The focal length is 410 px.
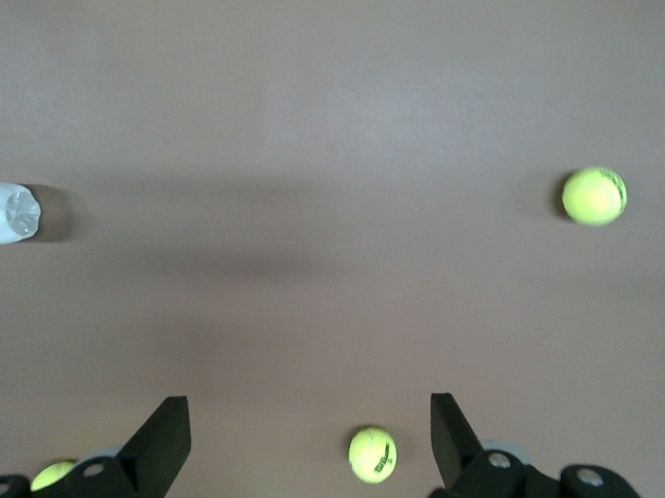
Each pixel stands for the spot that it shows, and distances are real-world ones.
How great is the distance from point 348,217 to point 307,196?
0.060 m

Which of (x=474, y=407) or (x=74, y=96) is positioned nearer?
(x=74, y=96)

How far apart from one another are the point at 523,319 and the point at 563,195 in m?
0.177

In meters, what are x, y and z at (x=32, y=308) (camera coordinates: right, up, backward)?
(-0.412, -0.082, -0.563)

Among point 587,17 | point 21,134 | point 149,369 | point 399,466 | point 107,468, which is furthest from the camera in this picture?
point 399,466

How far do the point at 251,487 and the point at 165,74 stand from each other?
0.603m

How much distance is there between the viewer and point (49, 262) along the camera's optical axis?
0.548 meters

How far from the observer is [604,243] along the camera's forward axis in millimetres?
538

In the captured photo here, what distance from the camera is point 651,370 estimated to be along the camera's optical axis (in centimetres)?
58.2

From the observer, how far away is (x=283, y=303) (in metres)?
0.560

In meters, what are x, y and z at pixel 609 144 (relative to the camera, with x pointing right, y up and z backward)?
(0.348, 0.131, -0.507)

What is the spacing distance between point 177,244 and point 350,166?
24.7 cm

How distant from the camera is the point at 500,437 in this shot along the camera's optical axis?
610mm

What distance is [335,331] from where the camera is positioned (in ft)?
1.871

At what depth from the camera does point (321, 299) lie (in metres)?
0.559

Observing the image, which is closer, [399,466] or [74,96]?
[74,96]

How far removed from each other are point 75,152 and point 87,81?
8.7 centimetres

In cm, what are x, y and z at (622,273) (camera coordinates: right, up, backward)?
(39.4, -3.4, -54.8)

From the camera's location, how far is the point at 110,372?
0.586 m

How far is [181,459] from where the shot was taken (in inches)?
5.68

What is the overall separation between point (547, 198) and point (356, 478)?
1.627 ft

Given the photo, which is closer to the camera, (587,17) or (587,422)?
(587,17)

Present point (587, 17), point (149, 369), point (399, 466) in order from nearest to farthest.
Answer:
point (587, 17)
point (149, 369)
point (399, 466)
